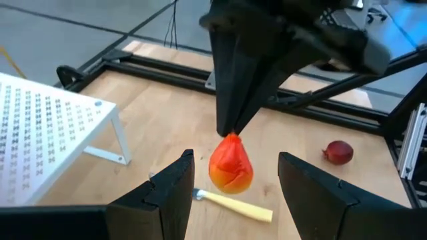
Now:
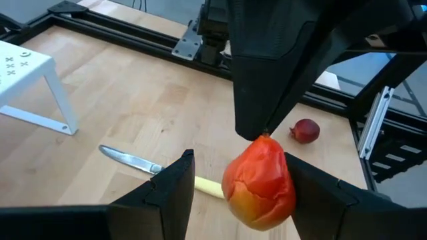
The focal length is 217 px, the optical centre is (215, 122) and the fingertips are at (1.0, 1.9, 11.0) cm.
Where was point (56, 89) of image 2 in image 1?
[117, 128]
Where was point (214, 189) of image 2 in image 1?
[257, 213]
